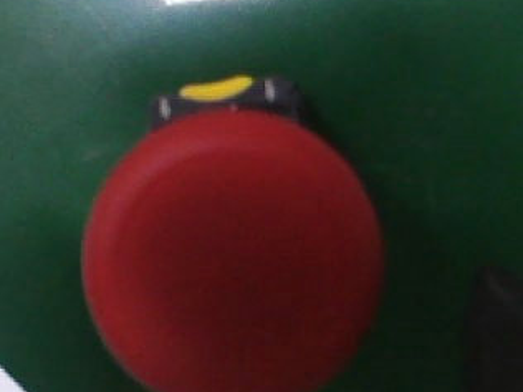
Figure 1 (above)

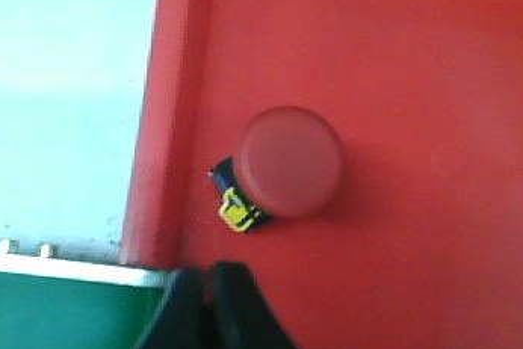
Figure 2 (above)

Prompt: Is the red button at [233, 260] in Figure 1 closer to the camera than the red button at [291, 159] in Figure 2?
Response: yes

